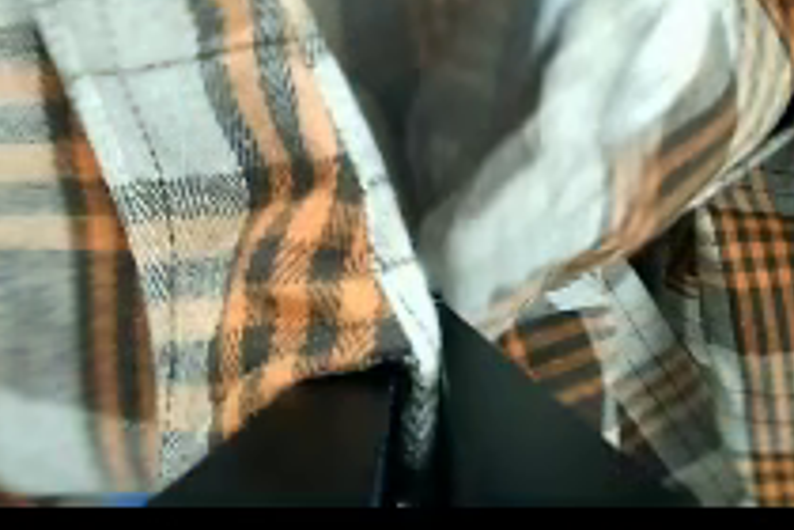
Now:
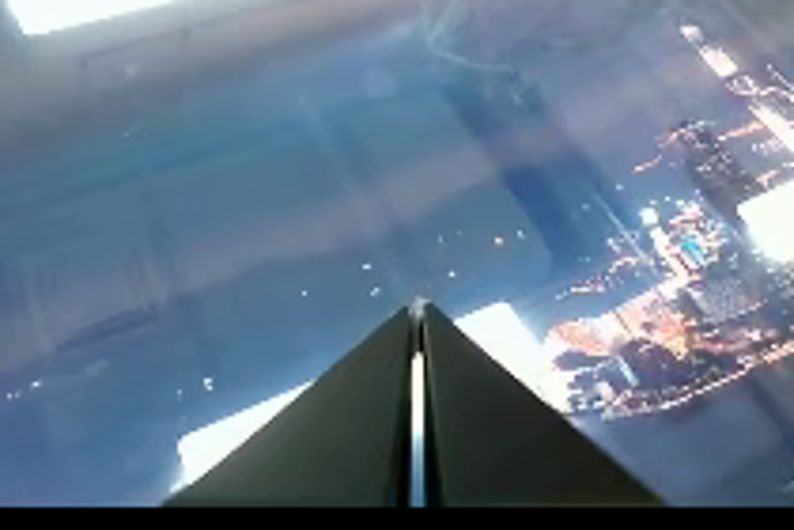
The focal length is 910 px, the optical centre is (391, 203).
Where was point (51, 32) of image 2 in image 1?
out of view
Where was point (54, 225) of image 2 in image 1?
out of view
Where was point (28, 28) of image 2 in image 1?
out of view
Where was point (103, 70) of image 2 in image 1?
out of view
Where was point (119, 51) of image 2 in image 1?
out of view
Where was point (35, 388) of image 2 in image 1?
out of view
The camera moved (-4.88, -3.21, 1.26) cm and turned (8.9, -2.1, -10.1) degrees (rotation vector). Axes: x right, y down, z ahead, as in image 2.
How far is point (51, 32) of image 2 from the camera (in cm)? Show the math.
Match in image 1: out of view, so can't triangulate
Estimated depth ≈ 74.4 cm
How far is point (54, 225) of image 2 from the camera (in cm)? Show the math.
Match in image 1: out of view, so can't triangulate
Estimated depth ≈ 63.7 cm
